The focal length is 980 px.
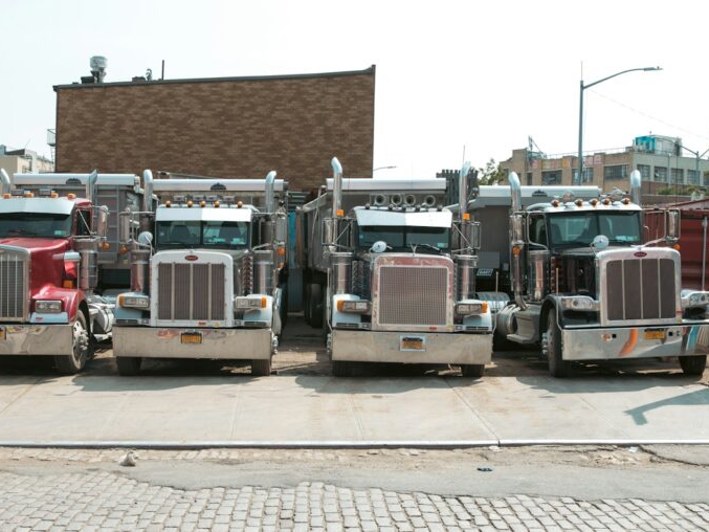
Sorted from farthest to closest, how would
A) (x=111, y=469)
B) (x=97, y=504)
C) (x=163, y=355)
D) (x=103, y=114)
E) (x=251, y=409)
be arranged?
(x=103, y=114) → (x=163, y=355) → (x=251, y=409) → (x=111, y=469) → (x=97, y=504)

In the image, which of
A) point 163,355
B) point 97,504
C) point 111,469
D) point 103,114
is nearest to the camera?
point 97,504

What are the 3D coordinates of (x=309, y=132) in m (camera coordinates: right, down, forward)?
(-1.60, -4.74, 34.90)

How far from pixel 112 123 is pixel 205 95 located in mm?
3574

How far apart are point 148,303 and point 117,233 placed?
4.83 m

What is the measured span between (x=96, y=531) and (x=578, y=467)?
4.76 meters

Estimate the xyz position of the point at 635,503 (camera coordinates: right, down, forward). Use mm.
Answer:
(2173, 1838, 7713)

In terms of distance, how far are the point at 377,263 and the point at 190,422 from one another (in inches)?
173

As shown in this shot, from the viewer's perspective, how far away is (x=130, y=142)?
3561 centimetres

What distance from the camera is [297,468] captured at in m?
9.08

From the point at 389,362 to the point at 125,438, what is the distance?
215 inches

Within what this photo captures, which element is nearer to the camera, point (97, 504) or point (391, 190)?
point (97, 504)

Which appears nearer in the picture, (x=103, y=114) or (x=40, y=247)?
(x=40, y=247)

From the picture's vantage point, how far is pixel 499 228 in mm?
20648

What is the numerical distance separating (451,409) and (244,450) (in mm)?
3267

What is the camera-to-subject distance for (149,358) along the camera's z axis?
16391 mm

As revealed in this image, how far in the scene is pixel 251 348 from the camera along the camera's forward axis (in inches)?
586

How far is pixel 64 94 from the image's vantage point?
3596 cm

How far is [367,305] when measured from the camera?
14781 millimetres

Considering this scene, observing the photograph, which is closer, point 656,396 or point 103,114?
point 656,396

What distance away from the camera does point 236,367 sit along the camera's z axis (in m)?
16.4

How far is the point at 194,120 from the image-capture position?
116ft

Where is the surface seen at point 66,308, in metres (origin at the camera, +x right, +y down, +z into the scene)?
(-4.42, 0.65, 14.97)
